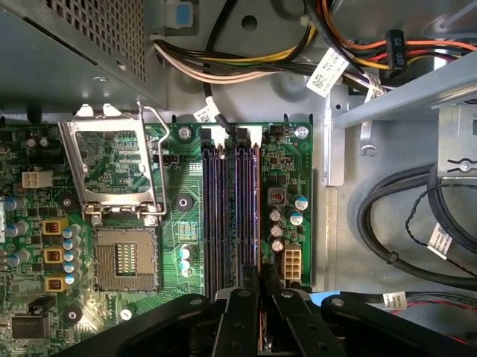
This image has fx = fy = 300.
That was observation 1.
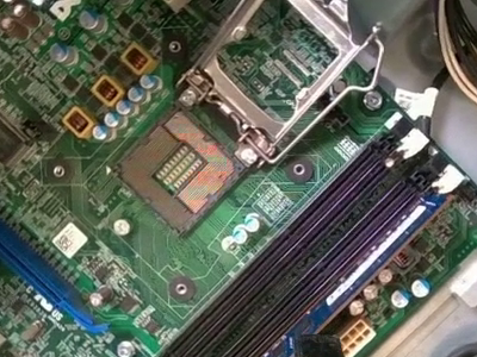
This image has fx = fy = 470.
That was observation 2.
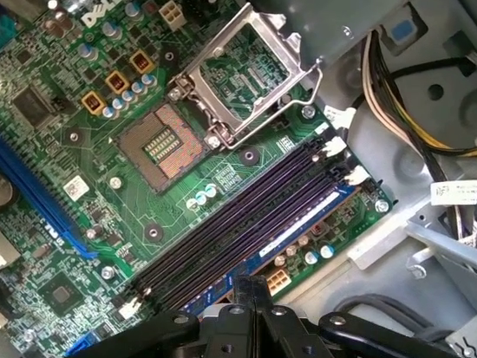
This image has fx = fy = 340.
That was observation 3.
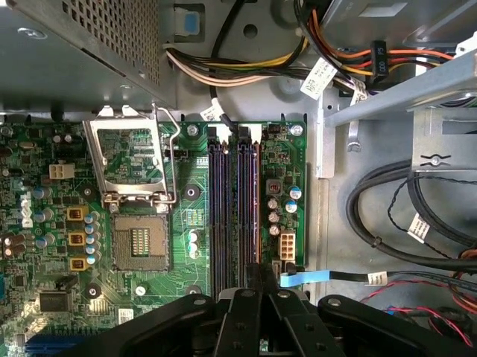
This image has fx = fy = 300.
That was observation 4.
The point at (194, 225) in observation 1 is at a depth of 18.7cm.
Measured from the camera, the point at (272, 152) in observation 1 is 18.3cm away.
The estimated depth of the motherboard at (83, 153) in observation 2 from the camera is 21.6cm.
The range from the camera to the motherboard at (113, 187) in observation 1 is 18.6cm.
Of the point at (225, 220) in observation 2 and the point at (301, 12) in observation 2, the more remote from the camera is the point at (225, 220) in observation 2.
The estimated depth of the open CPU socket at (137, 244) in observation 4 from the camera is 21.3cm.
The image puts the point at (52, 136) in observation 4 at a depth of 20.7cm.
